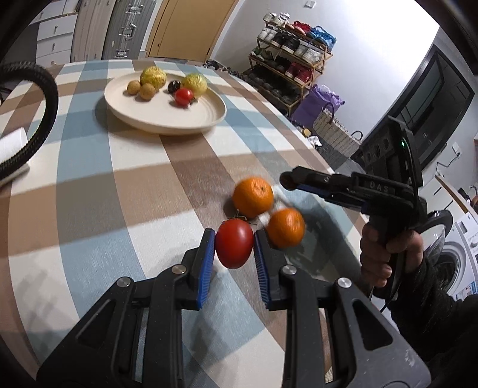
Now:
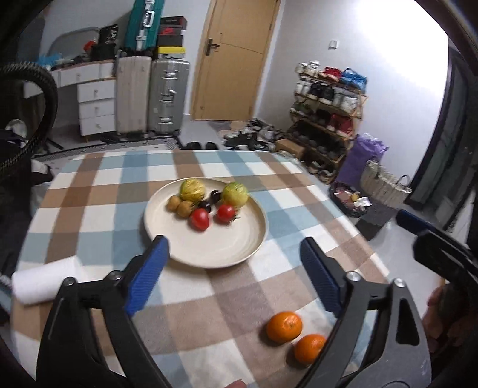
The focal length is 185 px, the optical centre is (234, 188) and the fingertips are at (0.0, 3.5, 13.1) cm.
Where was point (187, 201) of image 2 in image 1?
[147, 84]
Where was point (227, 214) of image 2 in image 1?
[186, 96]
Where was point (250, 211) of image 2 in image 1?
[208, 101]
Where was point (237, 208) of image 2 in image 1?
[196, 95]
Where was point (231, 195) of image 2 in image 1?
[191, 81]
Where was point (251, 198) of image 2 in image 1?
[209, 89]
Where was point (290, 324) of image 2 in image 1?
[261, 188]
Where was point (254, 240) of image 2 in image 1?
[212, 120]
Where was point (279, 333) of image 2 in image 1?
[249, 196]
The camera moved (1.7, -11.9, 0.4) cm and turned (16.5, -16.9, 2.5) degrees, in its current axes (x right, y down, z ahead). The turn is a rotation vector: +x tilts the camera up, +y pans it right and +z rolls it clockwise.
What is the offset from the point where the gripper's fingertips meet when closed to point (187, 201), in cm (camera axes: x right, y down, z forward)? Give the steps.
Same point in image 1: (147, 84)
Lens distortion: too large to triangulate
Depth by eye ≈ 33.5 cm
Right of the camera ≈ -8.7 cm
Down from the camera ≈ 2.6 cm
Offset = (right, down, depth) - fingertips = (-8.7, 2.6, 33.5) - (0.0, 3.5, 13.1) = (-8.7, -0.9, 20.4) cm
Would closing now pinch that exact spot? no
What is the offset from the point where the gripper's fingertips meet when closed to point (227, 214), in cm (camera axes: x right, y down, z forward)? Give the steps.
Same point in image 1: (186, 96)
Lens distortion: too large to triangulate
Depth by eye ≈ 33.6 cm
Right of the camera ≈ -1.3 cm
Down from the camera ≈ 4.9 cm
Offset = (right, down, depth) - fingertips = (-1.3, 4.9, 33.6) - (0.0, 3.5, 13.1) = (-1.3, 1.4, 20.5) cm
Would closing now pinch that exact spot? no
